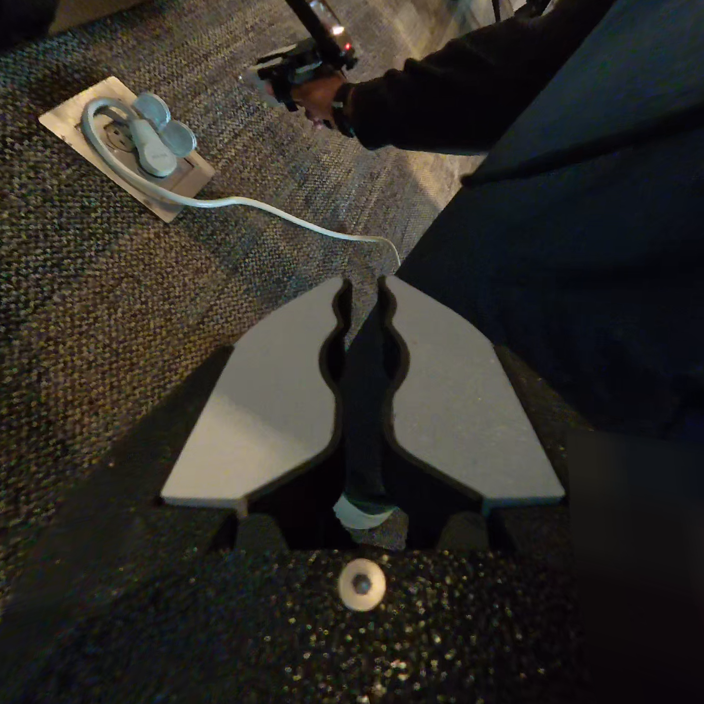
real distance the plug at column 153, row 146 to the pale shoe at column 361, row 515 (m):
0.507
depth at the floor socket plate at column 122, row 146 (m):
0.451
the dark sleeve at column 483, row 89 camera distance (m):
0.339
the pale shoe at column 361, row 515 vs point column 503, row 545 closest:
point column 503, row 545
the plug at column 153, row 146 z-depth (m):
0.456
